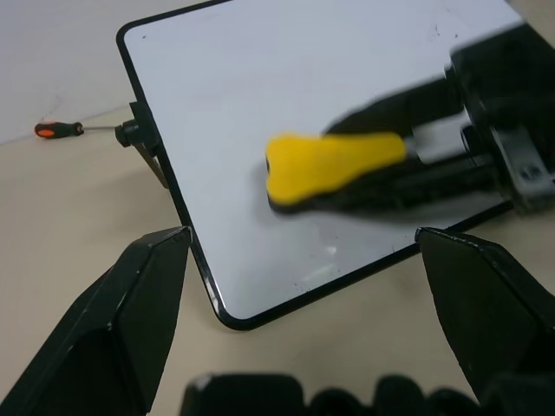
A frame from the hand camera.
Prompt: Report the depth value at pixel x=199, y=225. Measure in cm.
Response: around 16.8 cm

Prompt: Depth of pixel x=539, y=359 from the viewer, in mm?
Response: around 60 mm

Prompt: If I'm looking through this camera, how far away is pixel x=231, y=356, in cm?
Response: around 15.0 cm

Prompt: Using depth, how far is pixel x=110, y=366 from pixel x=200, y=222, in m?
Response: around 0.109 m

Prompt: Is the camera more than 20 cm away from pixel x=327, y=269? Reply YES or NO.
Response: NO

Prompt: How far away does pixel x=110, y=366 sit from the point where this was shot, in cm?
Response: around 6.2 cm

